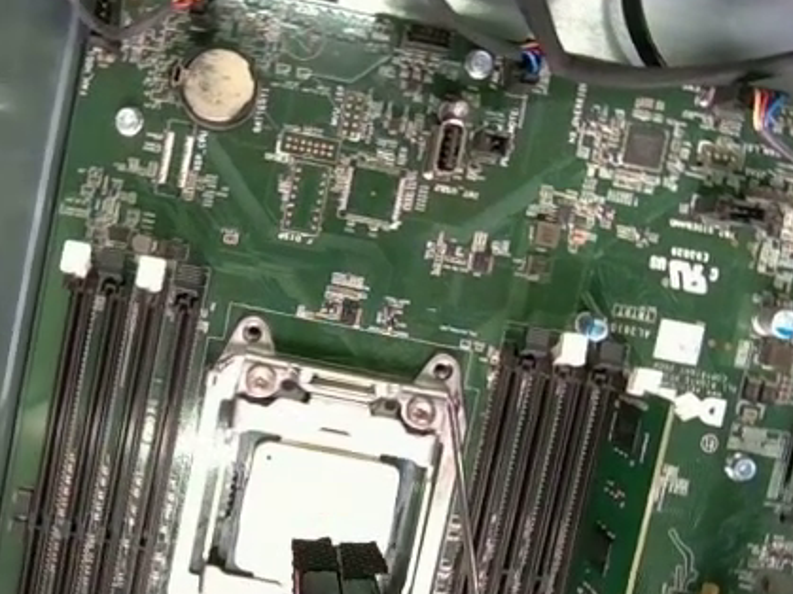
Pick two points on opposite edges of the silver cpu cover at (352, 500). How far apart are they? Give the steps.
Actual span: about 7.6 cm
Edge pixels: (191, 470), (448, 518)
Span in the image = sqrt((448 - 191)^2 + (518 - 470)^2) = 261 px
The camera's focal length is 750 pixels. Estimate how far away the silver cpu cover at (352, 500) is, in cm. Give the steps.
Depth = focal length * actual span / span in the image = 750 * 7.6 / 261 = 21.8 cm
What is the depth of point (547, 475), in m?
0.214
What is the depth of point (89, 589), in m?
0.219
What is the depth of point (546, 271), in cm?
21.5
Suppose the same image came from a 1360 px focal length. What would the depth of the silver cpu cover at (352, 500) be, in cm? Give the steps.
Depth = focal length * actual span / span in the image = 1360 * 7.6 / 261 = 39.6 cm
